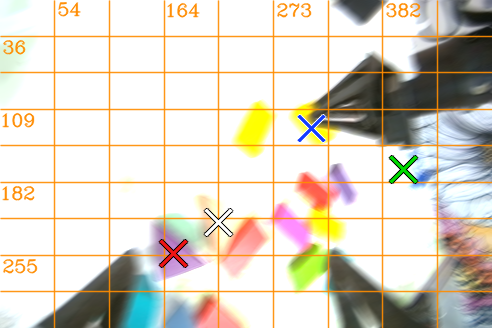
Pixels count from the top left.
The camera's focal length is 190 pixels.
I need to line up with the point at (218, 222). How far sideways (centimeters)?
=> Maybe 1.4cm left.
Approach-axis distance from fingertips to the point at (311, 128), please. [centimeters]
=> Roughly 19.8cm ahead of the tips.
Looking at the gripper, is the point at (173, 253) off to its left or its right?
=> Pretty sure it's left.
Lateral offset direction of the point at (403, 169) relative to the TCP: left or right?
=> Easy: right.
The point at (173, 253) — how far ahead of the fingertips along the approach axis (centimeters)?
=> Looks like 4.1cm.
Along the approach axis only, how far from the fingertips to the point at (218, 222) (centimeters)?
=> 6.8cm forward.
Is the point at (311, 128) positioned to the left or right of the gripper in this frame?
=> Right, judging by the image.
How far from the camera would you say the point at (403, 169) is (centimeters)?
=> That's 36.1cm.
